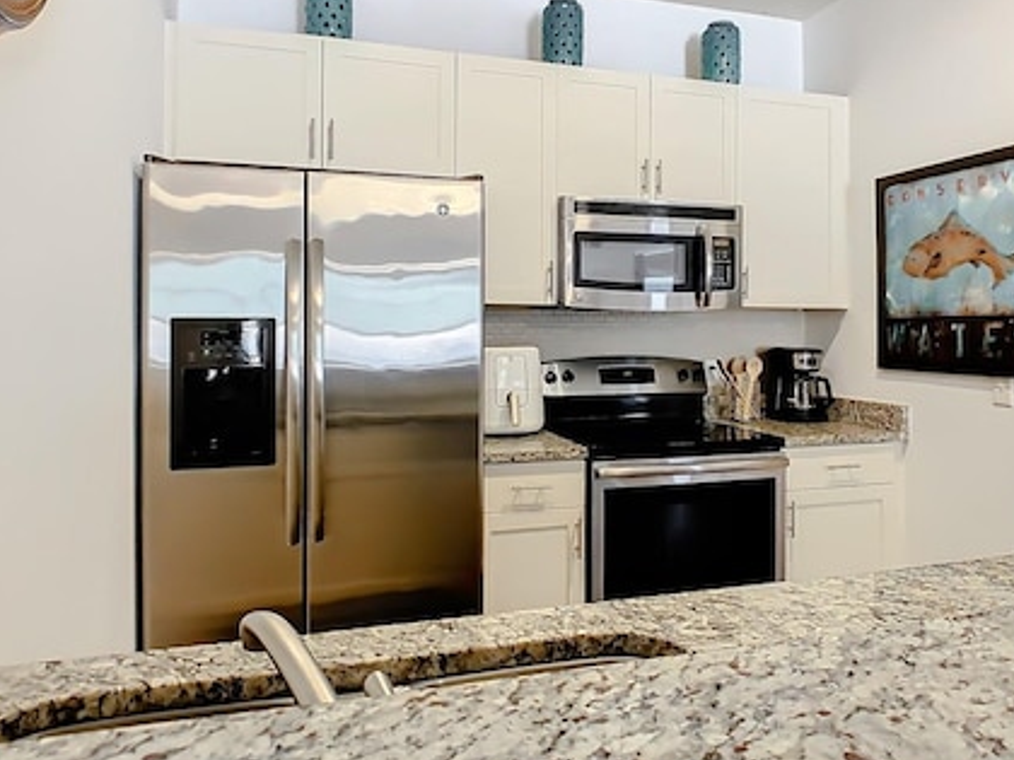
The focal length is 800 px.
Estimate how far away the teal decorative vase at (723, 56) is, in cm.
321.1
